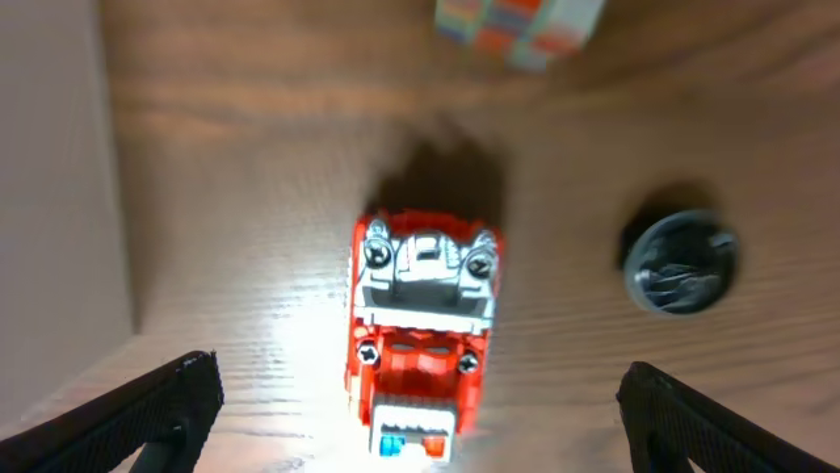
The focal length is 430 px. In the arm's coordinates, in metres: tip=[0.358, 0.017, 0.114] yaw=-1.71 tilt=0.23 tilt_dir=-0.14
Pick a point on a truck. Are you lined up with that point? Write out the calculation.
Truck: pixel (420, 330)
Going straight down, the gripper lands at: (416, 288)
Error right in the picture ≈ 0.001 m
Error up in the picture ≈ -0.016 m
Picture right, in the arm's axes = (cos(yaw), sin(yaw)) = (cos(-1.71), sin(-1.71)) = (-0.139, -0.990)
Picture up, in the arm's axes = (-sin(yaw), cos(yaw)) = (0.990, -0.139)
Move = error right × picture right + error up × picture up = 0.001 × (-0.139, -0.990) + (-0.016) × (0.990, -0.139) = (-0.016, 0.001) m
Goal = tip + move = (0.358, 0.017) + (-0.016, 0.001) = (0.342, 0.018) m
Distance to move = √((-0.016)² + 0.001²) = 0.016 m
Lined up (within 0.02 m)? 0.016 < 0.02, so yes
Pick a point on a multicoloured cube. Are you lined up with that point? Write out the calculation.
Multicoloured cube: pixel (524, 25)
Going straight down, the gripper lands at: (416, 288)
Error right in the picture ≈ 0.037 m
Error up in the picture ≈ 0.096 m
Picture right, in the arm's axes = (cos(yaw), sin(yaw)) = (cos(-1.71), sin(-1.71)) = (-0.139, -0.990)
Picture up, in the arm's axes = (-sin(yaw), cos(yaw)) = (0.990, -0.139)
Move = error right × picture right + error up × picture up = 0.037 × (-0.139, -0.990) + 0.096 × (0.990, -0.139) = (0.090, -0.050) m
Goal = tip + move = (0.358, 0.017) + (0.090, -0.050) = (0.448, -0.033) m
Distance to move = √(0.090² + (-0.050)²) = 0.103 m
Lined up (within 0.02 m)? 0.103 ≥ 0.02, so no
